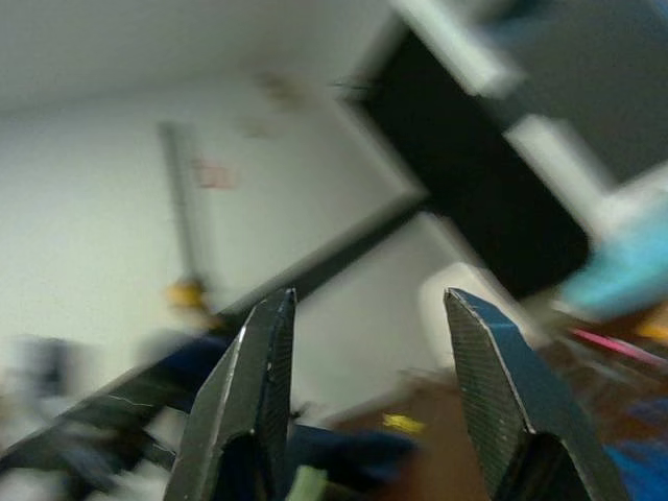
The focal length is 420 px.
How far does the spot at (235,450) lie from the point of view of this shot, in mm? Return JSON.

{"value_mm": 67}

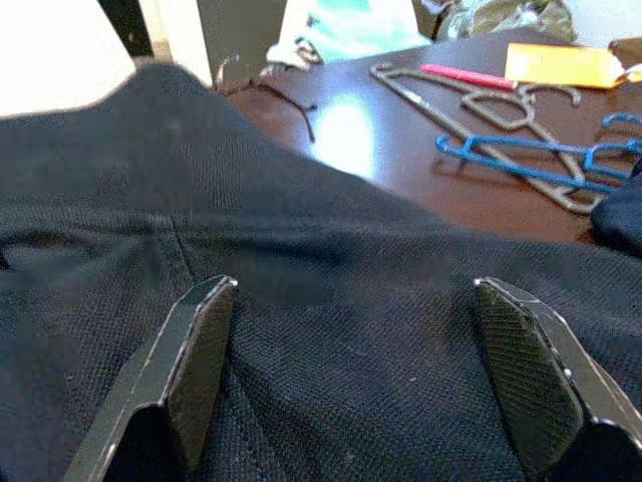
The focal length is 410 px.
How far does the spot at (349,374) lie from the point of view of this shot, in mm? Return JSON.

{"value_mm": 97}

